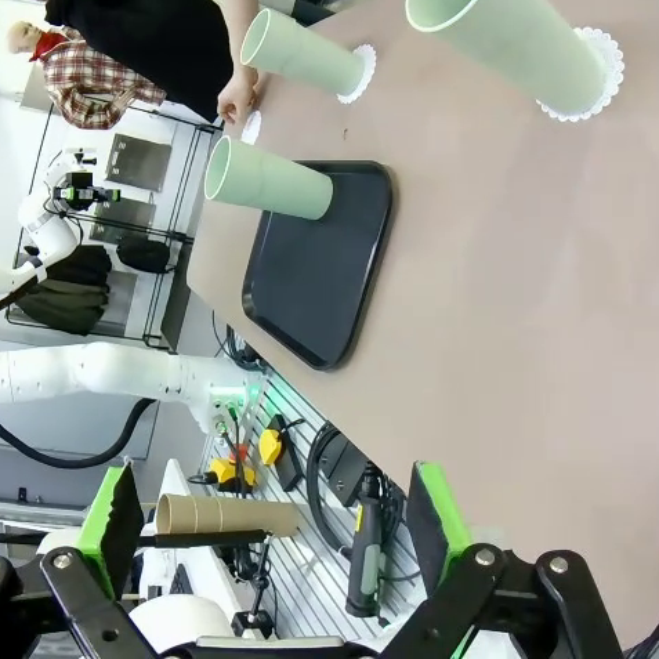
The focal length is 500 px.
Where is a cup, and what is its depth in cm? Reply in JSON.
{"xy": [250, 176], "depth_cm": 59.2}
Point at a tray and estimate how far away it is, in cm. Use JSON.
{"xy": [311, 268], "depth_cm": 68.2}
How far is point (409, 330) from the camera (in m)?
0.490
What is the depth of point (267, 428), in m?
1.004
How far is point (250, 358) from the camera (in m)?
1.105
